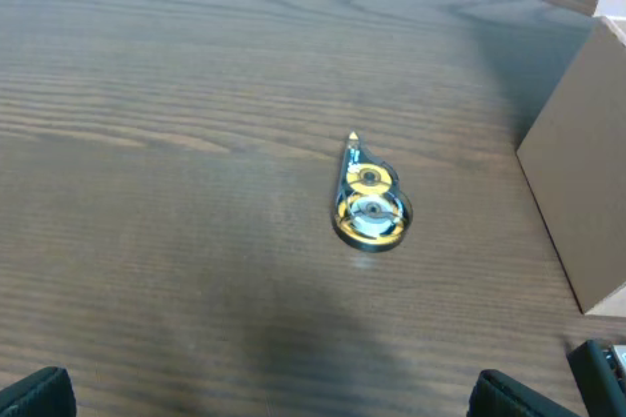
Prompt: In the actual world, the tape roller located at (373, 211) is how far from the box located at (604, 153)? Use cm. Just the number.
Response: 12.3

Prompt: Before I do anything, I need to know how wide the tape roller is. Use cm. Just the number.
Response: 4.4

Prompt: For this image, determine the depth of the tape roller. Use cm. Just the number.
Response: 25.8

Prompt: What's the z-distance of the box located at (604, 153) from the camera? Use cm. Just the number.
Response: 22.8

